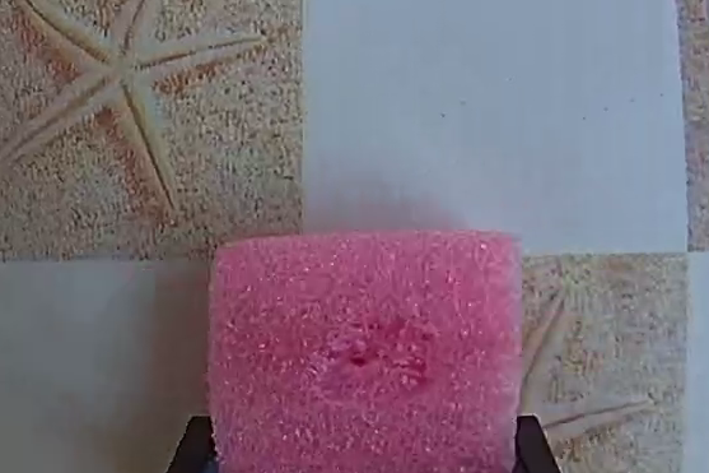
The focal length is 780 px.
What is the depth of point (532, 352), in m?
0.12
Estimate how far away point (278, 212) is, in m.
0.11
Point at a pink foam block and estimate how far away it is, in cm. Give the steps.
Position in the image: (364, 458)
Opposite edges: (218, 463), (513, 463)
Apparent span = 513 − 218 = 295 px
Physical span ≈ 4.1 cm
Depth = focal length × physical span / apparent span = 780 × 4.1 / 295 = 10.8 cm
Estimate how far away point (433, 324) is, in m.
0.10
